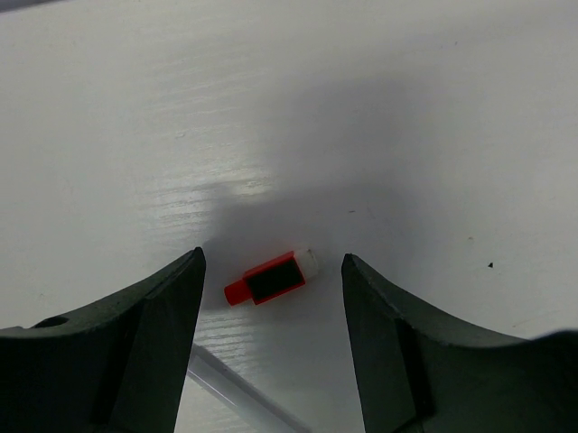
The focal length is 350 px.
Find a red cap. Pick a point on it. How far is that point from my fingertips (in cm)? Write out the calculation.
Where the fingertips would meet: at (273, 260), depth ≈ 14.9 cm
Red cap: at (237, 292), depth ≈ 15.0 cm
Ahead = object depth - fingertip depth = 15.0 - 14.9 = 0.1 cm
Right of the fingertips ≈ -1.5 cm
Down from the fingertips ≈ 1.4 cm
Total distance = √(ahead² + right² + down²) = √(0.1² + (-1.5)² + 1.4²) = 2.1 cm
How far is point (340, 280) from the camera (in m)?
0.156
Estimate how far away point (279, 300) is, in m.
0.157
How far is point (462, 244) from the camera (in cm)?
15.4
